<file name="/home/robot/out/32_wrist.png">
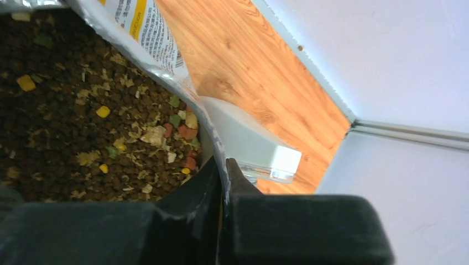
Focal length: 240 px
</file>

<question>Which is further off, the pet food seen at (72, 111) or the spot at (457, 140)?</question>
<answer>the spot at (457, 140)</answer>
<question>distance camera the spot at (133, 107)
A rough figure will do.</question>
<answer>22 cm</answer>
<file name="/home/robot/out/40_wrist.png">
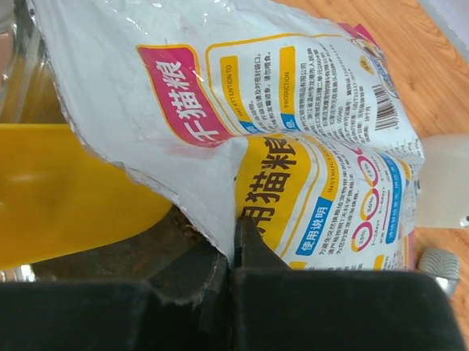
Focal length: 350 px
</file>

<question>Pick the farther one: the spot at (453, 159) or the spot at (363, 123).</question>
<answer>the spot at (453, 159)</answer>
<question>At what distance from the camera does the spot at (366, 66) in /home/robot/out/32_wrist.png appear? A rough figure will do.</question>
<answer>45 cm</answer>
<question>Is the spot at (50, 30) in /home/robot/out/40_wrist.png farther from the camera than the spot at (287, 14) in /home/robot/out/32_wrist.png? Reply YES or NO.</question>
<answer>NO</answer>
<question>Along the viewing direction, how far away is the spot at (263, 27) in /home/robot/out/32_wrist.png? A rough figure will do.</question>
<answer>44 cm</answer>
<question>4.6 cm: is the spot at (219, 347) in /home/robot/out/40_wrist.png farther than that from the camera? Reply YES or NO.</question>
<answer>YES</answer>
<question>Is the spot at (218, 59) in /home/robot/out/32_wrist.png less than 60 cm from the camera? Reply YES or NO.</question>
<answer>YES</answer>
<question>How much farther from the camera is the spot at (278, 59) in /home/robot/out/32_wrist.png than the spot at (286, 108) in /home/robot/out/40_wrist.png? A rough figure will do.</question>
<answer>29 cm</answer>
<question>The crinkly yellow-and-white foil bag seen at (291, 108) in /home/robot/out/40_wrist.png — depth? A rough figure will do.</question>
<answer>18 cm</answer>
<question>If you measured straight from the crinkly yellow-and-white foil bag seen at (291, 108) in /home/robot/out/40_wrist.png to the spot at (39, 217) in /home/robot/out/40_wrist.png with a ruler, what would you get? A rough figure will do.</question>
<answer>13 cm</answer>
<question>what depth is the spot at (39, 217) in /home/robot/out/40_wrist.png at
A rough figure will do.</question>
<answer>16 cm</answer>
